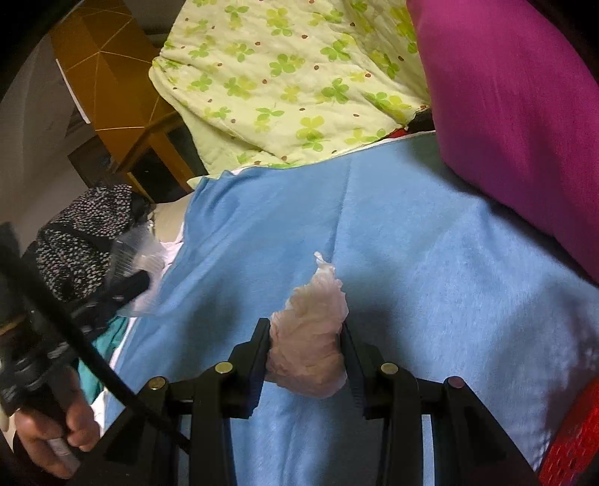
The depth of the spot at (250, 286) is 337mm.
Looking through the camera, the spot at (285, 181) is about 563mm away.
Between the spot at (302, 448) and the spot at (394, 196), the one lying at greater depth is the spot at (394, 196).
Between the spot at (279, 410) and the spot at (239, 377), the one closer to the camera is the spot at (239, 377).
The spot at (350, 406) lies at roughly 160mm from the camera.
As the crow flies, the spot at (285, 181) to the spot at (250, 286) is 336mm.
